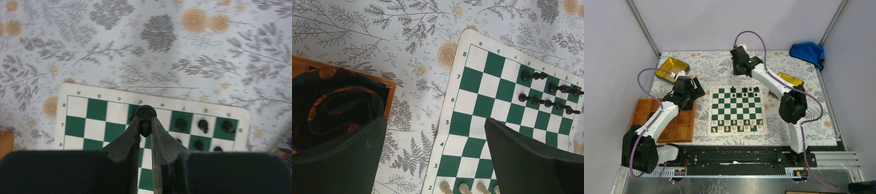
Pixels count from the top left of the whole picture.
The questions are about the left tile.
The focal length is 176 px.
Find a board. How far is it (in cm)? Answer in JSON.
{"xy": [95, 109], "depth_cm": 30.9}
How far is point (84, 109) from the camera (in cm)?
31.2
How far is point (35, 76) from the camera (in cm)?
31.7
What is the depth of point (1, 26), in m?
0.315
